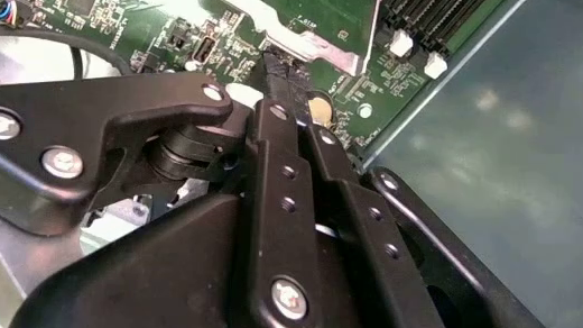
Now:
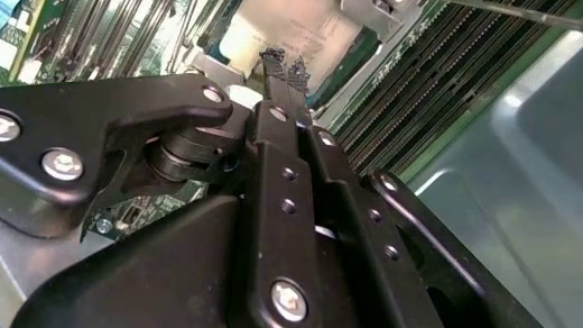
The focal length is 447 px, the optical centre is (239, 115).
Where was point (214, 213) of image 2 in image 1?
on the gripper
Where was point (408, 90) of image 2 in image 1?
out of view
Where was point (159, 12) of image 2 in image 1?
out of view
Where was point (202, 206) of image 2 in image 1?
on the gripper
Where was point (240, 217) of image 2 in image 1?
on the gripper
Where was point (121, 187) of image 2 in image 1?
on the gripper
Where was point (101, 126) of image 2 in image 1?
on the gripper
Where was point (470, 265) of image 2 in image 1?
on the gripper
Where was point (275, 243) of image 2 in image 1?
on the gripper
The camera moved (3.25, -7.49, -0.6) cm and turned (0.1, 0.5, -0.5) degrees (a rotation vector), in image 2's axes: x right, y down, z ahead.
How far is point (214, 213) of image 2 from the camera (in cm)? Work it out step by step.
In image 1: it moves with the camera, so can't triangulate
Depth by eye ≈ 8.2 cm
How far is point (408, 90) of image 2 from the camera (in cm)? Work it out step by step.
In image 1: out of view, so can't triangulate
Depth by eye ≈ 18.2 cm
